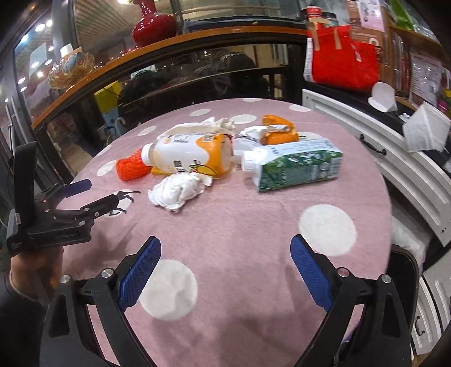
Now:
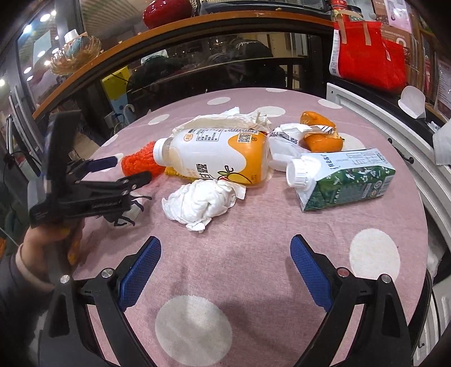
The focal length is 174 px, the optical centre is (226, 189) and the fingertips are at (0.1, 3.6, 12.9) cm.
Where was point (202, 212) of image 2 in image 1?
[177, 196]
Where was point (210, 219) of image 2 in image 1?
[184, 202]
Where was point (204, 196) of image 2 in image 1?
[178, 182]
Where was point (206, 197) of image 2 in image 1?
[179, 182]
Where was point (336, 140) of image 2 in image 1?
[291, 135]
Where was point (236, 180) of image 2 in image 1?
[204, 172]
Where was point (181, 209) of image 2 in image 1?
[161, 195]
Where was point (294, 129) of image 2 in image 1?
[254, 130]
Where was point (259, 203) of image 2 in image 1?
[223, 189]
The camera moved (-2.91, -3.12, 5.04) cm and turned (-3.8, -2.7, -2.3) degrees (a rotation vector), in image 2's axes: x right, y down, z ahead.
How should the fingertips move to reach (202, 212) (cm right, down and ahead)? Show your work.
In image 1: (177, 196)
Lens distortion: small
Corrected for the turn = (177, 196) rotated by (3.8, 2.7, 2.3) degrees = (186, 183)
Parallax in y = 183 - 212 = -29 px
Pixels from centre = 183 - 189 = -6 px
Depth = (focal length × move down - pixels from centre × move ahead) / parallax = (174 × (-3.12) - (-6) × 5.04) / (-29) = (-542.88 - (-30.24)) / (-29) = -512.64 / (-29) = 17.7 cm
Right of the camera = (x - centre x) × depth / focal length = (202 - 226) × 17.7 / 174 = -2.4 cm
Down from the camera = (y - centre y) × depth / focal length = (212 - 189) × 17.7 / 174 = 2.3 cm
From the fingertips = (right, down, depth) - fingertips = (-2.4, 2.3, 17.7) - (0.1, 3.6, 12.9) = (-2.5, -1.3, 4.8) cm
If I closed now, would that point be between the fingertips? no
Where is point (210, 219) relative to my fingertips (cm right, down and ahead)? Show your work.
In image 1: (184, 202)
Lens distortion: small
Corrected for the turn = (184, 202) rotated by (3.8, 2.7, 2.3) degrees = (192, 189)
Parallax in y = 189 - 219 = -30 px
Pixels from centre = 189 - 189 = 0 px
Depth = (focal length × move down - pixels from centre × move ahead) / parallax = (174 × (-3.12) - 0 × 5.04) / (-30) = (-542.88 - 0) / (-30) = -542.88 / (-30) = 18.1 cm
Right of the camera = (x - centre x) × depth / focal length = (210 - 226) × 18.1 / 174 = -1.7 cm
Down from the camera = (y - centre y) × depth / focal length = (219 - 189) × 18.1 / 174 = 3.1 cm
From the fingertips = (right, down, depth) - fingertips = (-1.7, 3.1, 18.1) - (0.1, 3.6, 12.9) = (-1.8, -0.5, 5.2) cm
If I closed now, would that point be between the fingertips? no
